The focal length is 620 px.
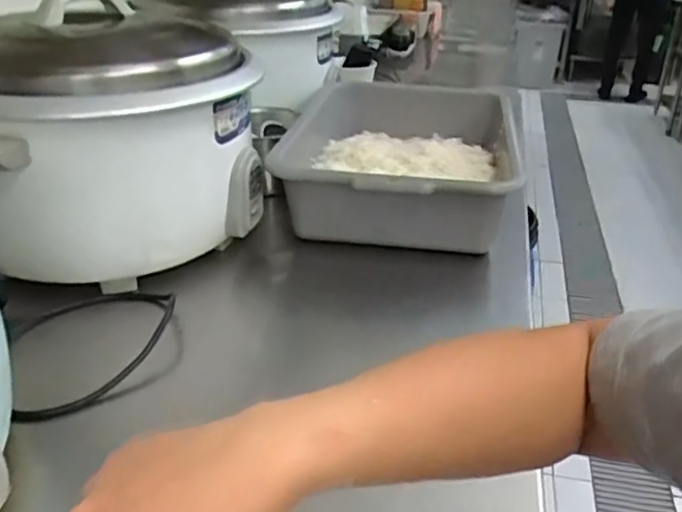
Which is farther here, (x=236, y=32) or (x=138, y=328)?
(x=236, y=32)

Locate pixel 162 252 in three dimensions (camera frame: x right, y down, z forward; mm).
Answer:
(-252, -5, 898)

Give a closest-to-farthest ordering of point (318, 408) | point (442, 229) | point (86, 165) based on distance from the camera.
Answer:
point (318, 408), point (86, 165), point (442, 229)

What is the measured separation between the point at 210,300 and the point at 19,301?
25.1 cm

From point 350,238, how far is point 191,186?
0.250 metres

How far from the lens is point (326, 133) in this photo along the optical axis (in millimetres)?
1301

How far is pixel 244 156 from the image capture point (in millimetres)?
856

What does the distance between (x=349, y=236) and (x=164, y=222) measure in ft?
0.887

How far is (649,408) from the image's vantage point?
0.283m

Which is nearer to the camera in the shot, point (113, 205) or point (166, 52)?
point (113, 205)

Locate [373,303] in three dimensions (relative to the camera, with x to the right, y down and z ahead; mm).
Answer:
(51, 74, 967)

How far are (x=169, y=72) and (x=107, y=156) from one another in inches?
5.23

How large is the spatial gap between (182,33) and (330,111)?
0.413 metres

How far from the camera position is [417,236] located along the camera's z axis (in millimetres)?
926

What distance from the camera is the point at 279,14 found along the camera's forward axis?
127.6 centimetres

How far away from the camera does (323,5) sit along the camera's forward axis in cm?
133.5

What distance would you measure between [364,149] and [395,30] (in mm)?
1487

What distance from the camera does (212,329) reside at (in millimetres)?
970

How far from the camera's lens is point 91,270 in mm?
847

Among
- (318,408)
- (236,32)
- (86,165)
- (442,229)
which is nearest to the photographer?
(318,408)

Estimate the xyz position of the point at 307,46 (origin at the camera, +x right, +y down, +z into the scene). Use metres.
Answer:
(-0.067, -0.425, 1.261)

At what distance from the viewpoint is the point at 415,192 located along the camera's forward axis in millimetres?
858
